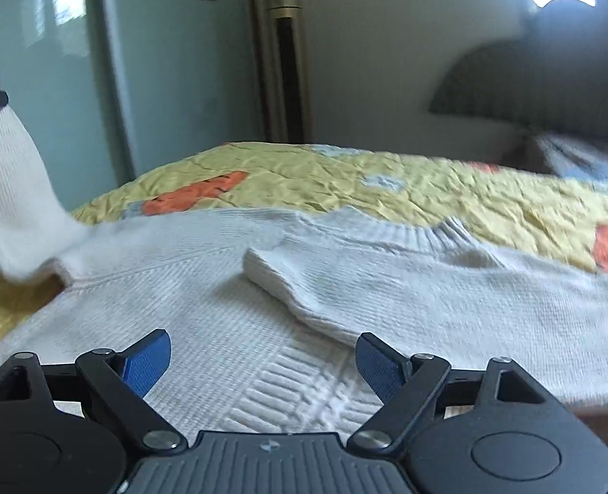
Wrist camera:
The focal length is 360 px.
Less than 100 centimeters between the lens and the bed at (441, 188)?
yes

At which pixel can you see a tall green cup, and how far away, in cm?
The camera can't see the tall green cup from here.

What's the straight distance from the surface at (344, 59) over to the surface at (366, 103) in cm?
20.6 centimeters

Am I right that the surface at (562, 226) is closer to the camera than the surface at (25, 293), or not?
no

